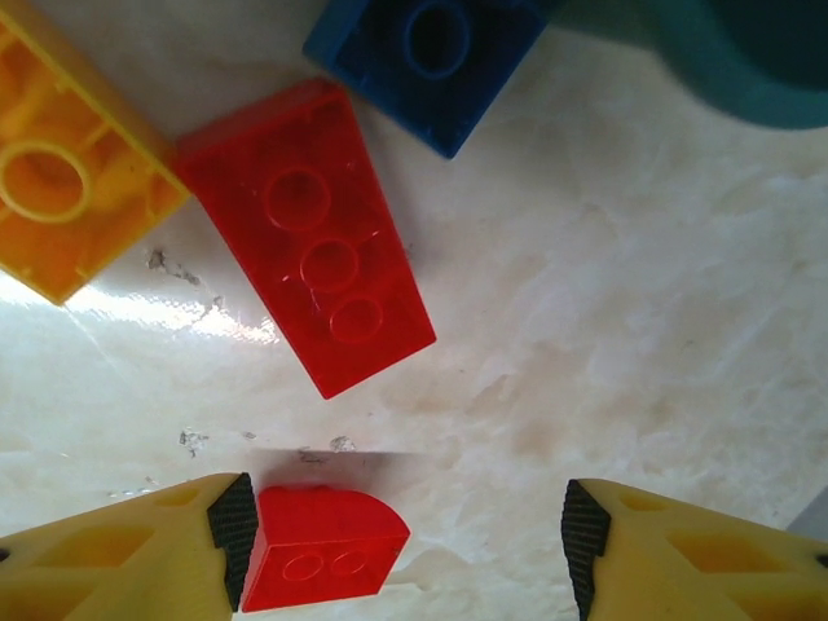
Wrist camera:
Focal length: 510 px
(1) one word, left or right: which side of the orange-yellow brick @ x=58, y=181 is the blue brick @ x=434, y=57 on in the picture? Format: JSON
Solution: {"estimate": "right"}
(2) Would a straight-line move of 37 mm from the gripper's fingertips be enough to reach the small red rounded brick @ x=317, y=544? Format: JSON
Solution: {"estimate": false}
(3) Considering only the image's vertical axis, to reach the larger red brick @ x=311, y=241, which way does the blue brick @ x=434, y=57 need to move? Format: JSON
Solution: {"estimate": "down"}
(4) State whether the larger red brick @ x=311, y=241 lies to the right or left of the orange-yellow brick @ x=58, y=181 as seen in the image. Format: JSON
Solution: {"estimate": "right"}
